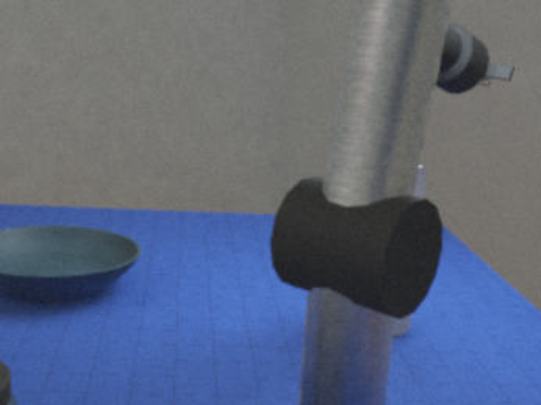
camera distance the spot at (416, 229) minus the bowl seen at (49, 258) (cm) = -50
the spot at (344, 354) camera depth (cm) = 47
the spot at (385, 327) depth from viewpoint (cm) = 47
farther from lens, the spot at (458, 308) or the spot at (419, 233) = spot at (458, 308)
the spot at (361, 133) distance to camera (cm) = 45
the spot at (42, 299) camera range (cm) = 84
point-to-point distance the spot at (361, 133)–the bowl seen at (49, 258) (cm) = 59
